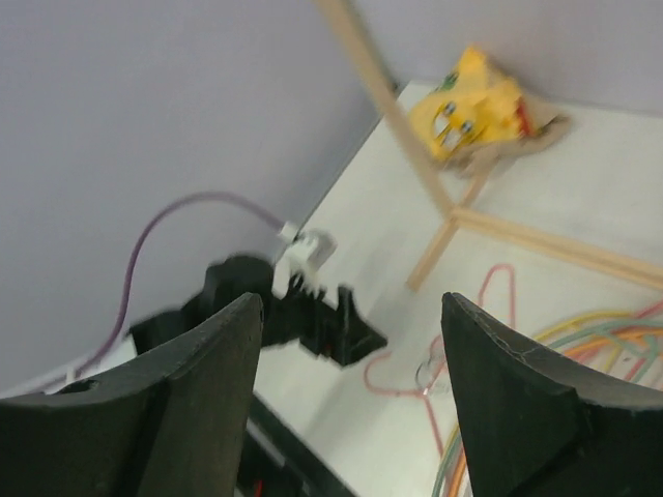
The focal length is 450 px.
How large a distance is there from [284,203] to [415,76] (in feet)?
1.289

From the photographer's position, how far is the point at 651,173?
60.7cm

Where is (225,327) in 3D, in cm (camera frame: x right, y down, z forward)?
(-2.5, 1.9, 10.9)

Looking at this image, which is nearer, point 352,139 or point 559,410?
point 559,410

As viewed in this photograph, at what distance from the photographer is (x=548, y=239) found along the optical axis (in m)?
0.618

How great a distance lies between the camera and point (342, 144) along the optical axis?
1013 mm

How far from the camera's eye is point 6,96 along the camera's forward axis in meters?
0.616

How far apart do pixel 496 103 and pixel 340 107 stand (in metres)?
0.375

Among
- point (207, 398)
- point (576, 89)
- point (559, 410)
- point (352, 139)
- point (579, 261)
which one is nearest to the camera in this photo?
point (559, 410)

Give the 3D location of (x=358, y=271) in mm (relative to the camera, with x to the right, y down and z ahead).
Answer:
(50, 41, 796)

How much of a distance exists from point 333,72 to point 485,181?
405 mm

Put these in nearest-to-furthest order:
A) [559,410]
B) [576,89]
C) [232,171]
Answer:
[559,410] → [576,89] → [232,171]

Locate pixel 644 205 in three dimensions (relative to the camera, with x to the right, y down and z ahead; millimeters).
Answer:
(433, -60, 591)

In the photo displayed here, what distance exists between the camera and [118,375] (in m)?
0.085

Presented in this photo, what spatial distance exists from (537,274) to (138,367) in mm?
631

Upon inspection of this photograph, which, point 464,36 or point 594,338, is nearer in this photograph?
point 594,338

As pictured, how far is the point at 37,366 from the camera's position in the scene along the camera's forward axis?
0.767 m

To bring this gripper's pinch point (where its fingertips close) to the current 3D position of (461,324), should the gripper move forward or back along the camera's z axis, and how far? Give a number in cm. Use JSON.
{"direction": "back", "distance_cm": 3.3}

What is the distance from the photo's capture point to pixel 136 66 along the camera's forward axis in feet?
2.291

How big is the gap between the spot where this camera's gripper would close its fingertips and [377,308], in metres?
0.598

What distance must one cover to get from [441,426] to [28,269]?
25.83 inches

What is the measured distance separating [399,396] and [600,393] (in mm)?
616

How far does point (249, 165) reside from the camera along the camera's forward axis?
0.885 meters

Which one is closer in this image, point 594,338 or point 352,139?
point 594,338

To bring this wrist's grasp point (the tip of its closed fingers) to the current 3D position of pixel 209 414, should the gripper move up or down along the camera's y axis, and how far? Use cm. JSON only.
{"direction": "down", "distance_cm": 1.8}

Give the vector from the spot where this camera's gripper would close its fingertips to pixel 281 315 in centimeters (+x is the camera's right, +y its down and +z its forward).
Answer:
(-6.4, 6.0, 37.3)

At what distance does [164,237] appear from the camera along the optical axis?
2.713 feet
